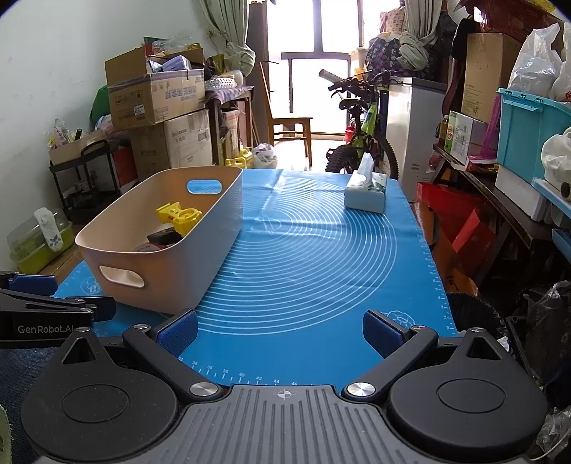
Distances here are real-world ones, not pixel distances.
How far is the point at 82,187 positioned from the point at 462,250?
5.845ft

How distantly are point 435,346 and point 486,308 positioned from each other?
2.249 ft

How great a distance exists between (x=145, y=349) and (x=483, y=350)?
114 millimetres

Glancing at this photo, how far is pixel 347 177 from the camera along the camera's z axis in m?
0.76

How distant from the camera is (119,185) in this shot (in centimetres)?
116.0

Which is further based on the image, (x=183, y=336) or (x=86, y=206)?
(x=86, y=206)

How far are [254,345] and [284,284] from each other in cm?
11.6

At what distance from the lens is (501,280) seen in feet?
2.25

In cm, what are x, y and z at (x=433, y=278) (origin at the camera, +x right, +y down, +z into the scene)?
(24.7, 4.4, 39.6)

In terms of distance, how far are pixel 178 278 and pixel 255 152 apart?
1.91 metres

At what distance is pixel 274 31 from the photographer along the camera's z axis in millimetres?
2341

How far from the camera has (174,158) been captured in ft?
3.77

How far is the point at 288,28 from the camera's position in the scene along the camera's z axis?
2387mm

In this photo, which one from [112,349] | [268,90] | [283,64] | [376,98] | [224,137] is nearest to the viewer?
[112,349]

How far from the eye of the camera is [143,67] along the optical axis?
0.79 m

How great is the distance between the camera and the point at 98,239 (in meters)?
0.36

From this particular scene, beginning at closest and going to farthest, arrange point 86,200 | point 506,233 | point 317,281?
point 317,281 → point 506,233 → point 86,200

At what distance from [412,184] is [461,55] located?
36.00 inches

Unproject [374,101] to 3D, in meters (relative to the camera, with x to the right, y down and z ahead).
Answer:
(0.535, -0.899, 1.359)

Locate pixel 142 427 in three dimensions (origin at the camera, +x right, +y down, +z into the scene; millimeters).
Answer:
(-29, 36, 40)

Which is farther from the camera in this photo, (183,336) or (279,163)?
(279,163)

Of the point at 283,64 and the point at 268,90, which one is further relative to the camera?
the point at 283,64

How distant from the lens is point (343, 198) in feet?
2.10
